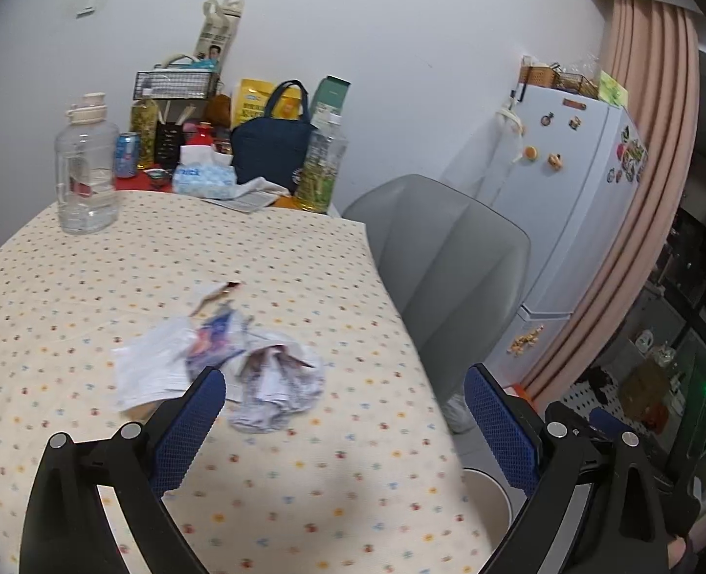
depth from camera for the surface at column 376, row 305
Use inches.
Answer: 17.2 in from the camera.
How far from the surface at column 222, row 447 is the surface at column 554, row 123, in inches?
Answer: The distance is about 51.1 in.
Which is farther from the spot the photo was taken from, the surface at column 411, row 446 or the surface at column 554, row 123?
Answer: Looks like the surface at column 554, row 123.
